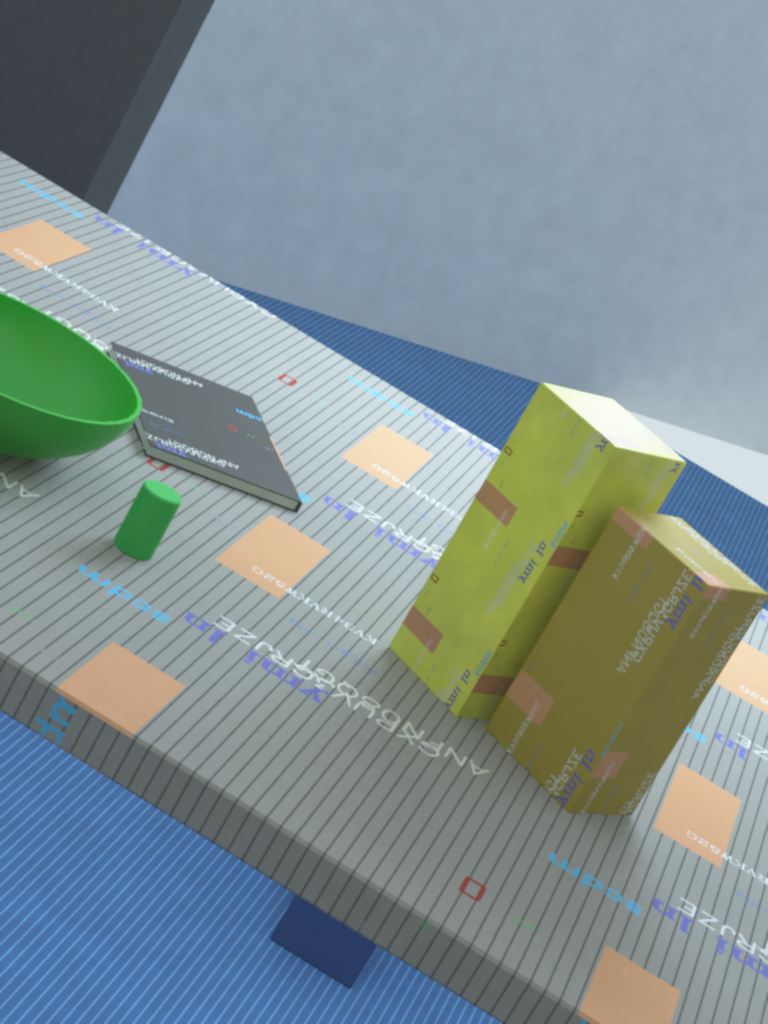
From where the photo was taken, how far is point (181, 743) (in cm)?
141.6

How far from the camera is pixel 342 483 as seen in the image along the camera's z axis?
6.327 feet

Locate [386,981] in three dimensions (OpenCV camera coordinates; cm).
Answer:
(0.3, 58.7, 326.6)

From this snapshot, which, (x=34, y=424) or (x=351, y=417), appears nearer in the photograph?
(x=34, y=424)

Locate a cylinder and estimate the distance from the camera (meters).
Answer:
(147,520), 1.598 meters

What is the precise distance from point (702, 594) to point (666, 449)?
12.4 cm

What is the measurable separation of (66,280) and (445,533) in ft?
1.184

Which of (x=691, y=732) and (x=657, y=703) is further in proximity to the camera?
(x=691, y=732)

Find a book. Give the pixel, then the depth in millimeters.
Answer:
(205, 429), 1854 millimeters

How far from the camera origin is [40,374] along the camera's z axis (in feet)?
5.711

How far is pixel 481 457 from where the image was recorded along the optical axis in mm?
2162

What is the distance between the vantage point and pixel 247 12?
5.304 meters

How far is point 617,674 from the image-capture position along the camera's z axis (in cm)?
158.1

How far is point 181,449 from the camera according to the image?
1.793 m

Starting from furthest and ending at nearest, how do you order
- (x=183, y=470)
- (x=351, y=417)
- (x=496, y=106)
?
1. (x=496, y=106)
2. (x=351, y=417)
3. (x=183, y=470)

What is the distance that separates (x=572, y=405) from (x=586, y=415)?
0.011 metres

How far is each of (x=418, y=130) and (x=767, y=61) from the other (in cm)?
90.4

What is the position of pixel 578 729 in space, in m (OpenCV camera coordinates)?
(0.119, 0.133, 1.597)

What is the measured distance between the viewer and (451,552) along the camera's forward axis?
166.1cm
